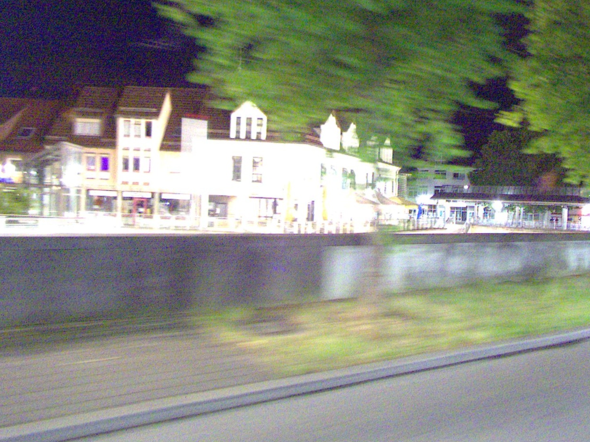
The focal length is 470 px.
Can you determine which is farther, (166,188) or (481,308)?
(166,188)

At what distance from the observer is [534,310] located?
719 cm

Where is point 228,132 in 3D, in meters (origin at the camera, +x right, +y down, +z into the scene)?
(-5.39, -6.90, 38.35)

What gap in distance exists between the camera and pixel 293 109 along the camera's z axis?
6728mm

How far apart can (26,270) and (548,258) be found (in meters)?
10.8

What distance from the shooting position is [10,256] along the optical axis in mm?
5239

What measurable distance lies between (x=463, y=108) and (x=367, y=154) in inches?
109

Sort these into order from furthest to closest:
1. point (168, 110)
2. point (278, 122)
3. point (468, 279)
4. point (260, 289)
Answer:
point (168, 110)
point (468, 279)
point (278, 122)
point (260, 289)

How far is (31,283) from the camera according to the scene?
17.6 ft

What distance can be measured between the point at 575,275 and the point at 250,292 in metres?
7.92

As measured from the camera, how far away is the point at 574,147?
1161 centimetres

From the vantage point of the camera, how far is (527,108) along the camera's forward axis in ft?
35.0

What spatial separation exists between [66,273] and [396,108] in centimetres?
459

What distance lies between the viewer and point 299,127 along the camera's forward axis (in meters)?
8.77

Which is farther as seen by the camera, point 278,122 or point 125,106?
point 125,106

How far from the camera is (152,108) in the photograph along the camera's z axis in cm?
3891

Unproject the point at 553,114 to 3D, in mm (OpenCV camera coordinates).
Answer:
(5839, -2306, 10442)

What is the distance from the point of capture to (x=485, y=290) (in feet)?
27.0

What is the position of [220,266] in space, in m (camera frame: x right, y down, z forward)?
(-1.02, 0.60, 6.44)

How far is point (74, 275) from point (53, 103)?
43821mm

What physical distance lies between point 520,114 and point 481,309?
6889mm

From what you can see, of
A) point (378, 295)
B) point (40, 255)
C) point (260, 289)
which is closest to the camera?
point (40, 255)
